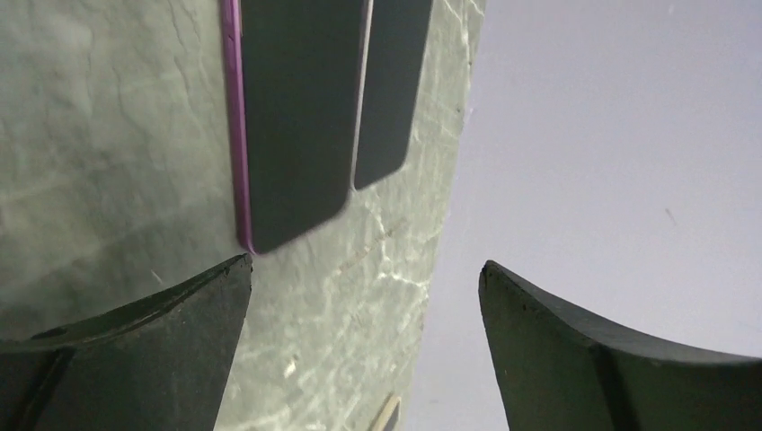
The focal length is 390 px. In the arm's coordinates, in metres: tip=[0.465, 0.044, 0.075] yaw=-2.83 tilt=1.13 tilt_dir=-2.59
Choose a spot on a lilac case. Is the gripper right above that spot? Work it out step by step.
Lilac case: pixel (242, 197)
Where the gripper would land: (262, 226)
Offset right in the image ≈ -0.005 m
Offset up in the image ≈ 0.017 m
Image right, in the arm's axes = (cos(yaw), sin(yaw)) = (cos(-2.83), sin(-2.83)) = (-0.952, -0.307)
Image up, in the arm's axes = (-sin(yaw), cos(yaw)) = (0.307, -0.952)
Move = offset right × image right + offset up × image up = -0.005 × (-0.952, -0.307) + 0.017 × (0.307, -0.952) = (0.010, -0.015) m
New position = tip + move = (0.465, 0.044) + (0.010, -0.015) = (0.475, 0.029) m
Length of the move = √(0.010² + (-0.015)²) = 0.018 m
Lined up (within 0.02 m)? 0.018 < 0.02, so yes
